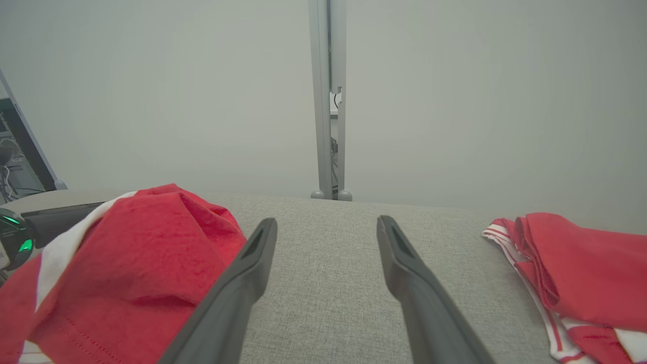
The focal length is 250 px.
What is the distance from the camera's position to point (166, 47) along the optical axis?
577mm

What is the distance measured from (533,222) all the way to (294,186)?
0.549 m

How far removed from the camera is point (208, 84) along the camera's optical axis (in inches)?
23.73

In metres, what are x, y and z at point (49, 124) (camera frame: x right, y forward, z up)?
(-0.858, 0.738, 0.242)

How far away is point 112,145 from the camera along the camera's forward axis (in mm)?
734

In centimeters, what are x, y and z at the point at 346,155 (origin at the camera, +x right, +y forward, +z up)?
(5.8, 63.5, 11.6)

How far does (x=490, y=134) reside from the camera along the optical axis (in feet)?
1.769

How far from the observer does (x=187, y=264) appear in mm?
157

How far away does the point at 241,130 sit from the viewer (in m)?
0.642

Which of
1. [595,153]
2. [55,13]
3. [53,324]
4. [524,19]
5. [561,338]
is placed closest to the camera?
[53,324]

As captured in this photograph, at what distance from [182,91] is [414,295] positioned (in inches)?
28.93

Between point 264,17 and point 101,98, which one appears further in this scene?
point 101,98

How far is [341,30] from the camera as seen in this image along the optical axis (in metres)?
0.511

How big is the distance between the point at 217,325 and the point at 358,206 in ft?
1.059

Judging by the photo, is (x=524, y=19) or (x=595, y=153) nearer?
(x=524, y=19)

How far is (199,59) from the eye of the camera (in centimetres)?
57.8

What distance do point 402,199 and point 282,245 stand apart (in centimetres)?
46.5

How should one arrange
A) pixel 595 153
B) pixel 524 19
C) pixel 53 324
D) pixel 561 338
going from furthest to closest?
pixel 595 153 > pixel 524 19 > pixel 561 338 > pixel 53 324

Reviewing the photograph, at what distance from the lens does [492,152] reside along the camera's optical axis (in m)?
0.555

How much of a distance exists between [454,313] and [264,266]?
0.059m

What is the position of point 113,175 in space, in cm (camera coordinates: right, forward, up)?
(-68.0, 79.1, 8.4)

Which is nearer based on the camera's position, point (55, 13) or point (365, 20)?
point (365, 20)

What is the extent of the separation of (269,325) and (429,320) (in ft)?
0.500
